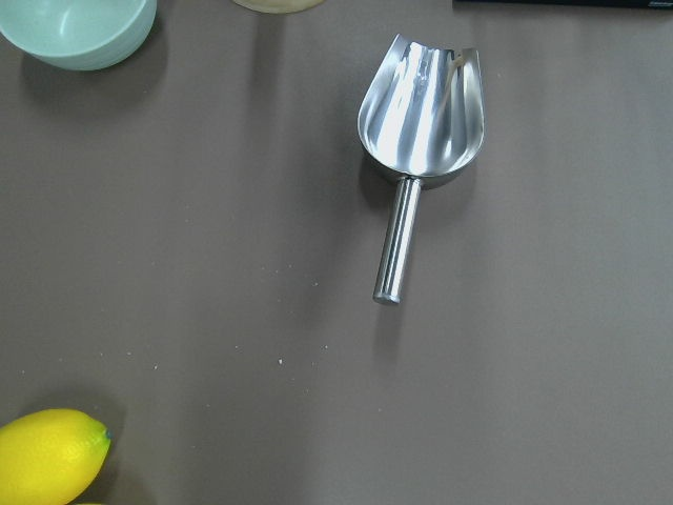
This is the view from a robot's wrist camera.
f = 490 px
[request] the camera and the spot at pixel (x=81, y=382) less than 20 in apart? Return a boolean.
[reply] true
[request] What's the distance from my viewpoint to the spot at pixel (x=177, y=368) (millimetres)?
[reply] 378 mm
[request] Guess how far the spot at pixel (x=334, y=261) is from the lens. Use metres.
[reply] 0.391 m
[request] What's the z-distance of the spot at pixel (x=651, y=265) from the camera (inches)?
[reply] 15.0 in
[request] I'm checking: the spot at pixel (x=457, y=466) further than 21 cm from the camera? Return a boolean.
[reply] true
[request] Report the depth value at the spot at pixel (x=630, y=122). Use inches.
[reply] 16.0 in
